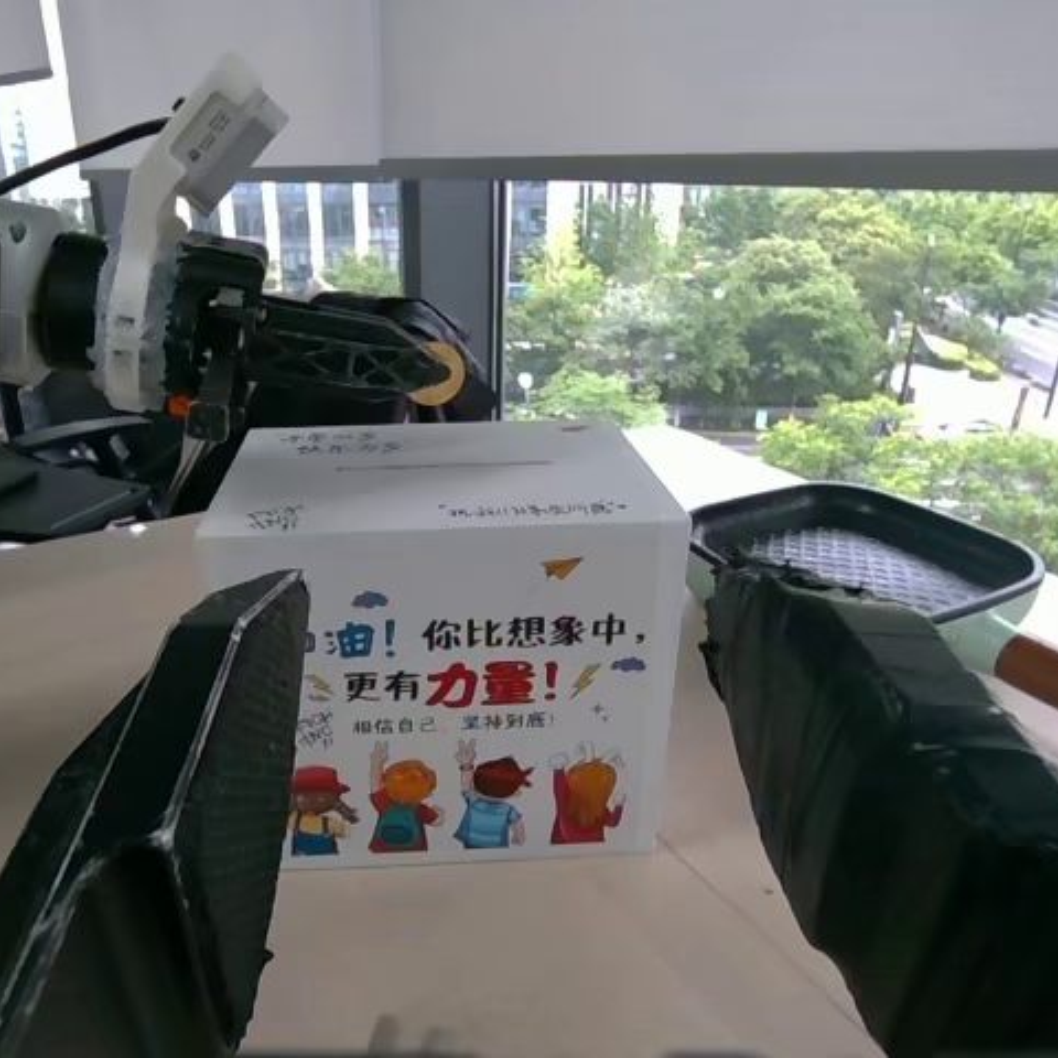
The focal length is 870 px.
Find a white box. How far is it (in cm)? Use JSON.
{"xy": [490, 563], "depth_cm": 27.3}
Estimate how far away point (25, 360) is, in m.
0.285
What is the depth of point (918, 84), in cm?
57.7
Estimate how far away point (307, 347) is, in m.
0.294
